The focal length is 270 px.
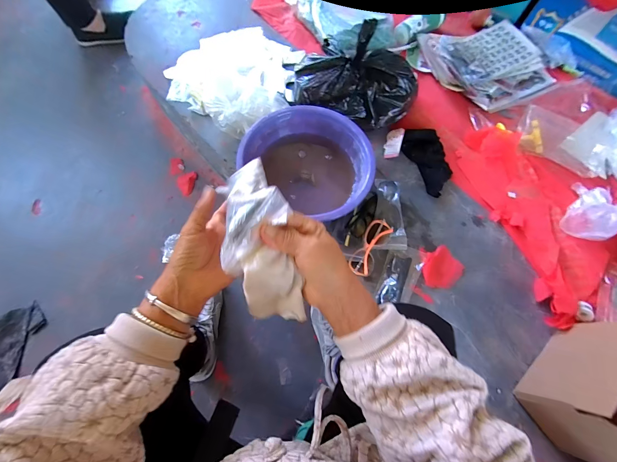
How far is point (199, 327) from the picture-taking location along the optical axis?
620mm

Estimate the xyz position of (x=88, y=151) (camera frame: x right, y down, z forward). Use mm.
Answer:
(-761, -276, 944)

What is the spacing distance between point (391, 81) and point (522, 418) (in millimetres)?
764

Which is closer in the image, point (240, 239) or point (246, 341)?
point (240, 239)

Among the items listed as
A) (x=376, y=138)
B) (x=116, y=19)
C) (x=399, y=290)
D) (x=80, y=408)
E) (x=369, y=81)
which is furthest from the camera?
(x=116, y=19)

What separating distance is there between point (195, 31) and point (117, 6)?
2.850ft

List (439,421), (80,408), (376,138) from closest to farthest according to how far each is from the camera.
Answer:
(80,408) < (439,421) < (376,138)

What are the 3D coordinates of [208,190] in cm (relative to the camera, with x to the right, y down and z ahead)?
(-11.0, -4.4, 30.2)

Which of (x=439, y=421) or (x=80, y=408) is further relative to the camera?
(x=439, y=421)

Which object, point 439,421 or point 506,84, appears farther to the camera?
point 506,84

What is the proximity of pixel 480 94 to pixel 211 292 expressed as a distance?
0.906 metres

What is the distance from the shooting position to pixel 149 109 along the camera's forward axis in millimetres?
1009

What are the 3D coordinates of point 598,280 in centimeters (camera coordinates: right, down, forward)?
(64.1, 10.9, 60.3)

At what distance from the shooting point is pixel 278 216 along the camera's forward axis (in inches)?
10.72

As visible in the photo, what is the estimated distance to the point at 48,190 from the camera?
0.872 m

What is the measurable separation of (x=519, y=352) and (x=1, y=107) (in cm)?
179.2

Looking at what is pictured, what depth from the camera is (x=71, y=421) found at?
0.205 meters

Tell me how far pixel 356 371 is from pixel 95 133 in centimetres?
119.6

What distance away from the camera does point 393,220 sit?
626 millimetres

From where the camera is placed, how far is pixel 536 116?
76.2 cm

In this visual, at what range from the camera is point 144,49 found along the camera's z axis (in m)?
0.876

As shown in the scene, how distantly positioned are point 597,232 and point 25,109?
183.4cm

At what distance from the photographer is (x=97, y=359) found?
229mm
